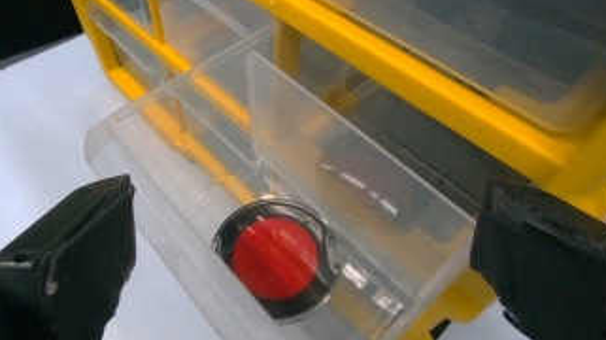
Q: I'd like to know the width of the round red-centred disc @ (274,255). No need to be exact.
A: 4 cm
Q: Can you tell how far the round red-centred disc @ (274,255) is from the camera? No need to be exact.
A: 19 cm
